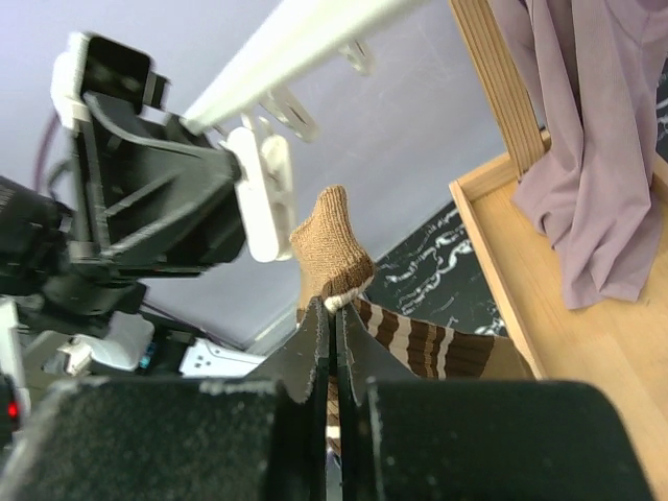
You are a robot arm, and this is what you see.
| estimated depth of the brown-and-cream striped sock located at column 332, row 249 | 14 cm |
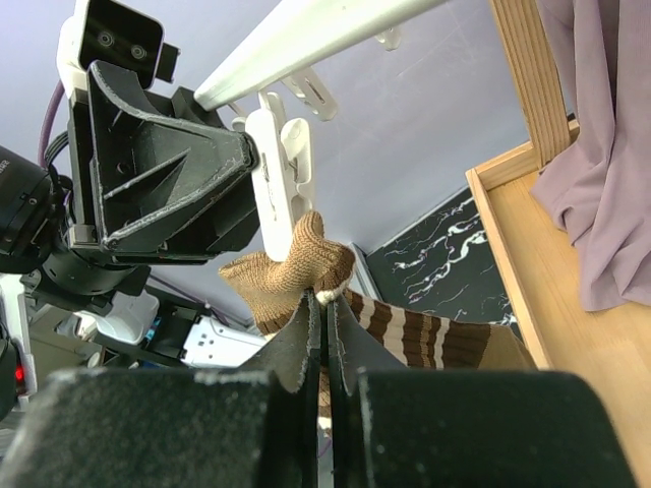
| estimated depth of point column 138, row 125 | 19 cm |
